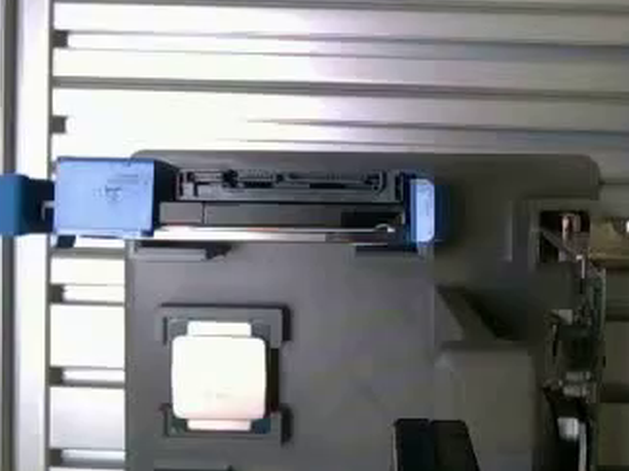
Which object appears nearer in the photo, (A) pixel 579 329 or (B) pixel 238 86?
(A) pixel 579 329

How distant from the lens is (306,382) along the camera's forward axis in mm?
356

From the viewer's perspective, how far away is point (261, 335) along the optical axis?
1.134ft

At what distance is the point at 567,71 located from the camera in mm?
345

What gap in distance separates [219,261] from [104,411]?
0.093 meters

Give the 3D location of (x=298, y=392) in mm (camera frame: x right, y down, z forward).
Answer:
(-7, 72, 357)

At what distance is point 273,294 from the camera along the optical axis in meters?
0.355

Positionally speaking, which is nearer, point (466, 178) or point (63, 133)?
point (466, 178)

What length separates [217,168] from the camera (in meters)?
0.207

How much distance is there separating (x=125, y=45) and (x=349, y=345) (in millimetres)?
175

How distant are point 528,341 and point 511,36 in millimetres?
141

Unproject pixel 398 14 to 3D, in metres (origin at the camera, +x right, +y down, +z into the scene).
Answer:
(0.039, -0.102, 0.352)

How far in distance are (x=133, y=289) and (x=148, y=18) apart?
127 millimetres

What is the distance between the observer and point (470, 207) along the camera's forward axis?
0.345 m

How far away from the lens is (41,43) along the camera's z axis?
369 mm

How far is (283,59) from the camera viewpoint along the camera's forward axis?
0.358 m

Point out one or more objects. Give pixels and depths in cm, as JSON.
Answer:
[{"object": "holder", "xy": [372, 312], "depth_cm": 35.2}, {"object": "processor chip", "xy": [217, 376], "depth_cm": 34.6}]

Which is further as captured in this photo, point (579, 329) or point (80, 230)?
point (579, 329)
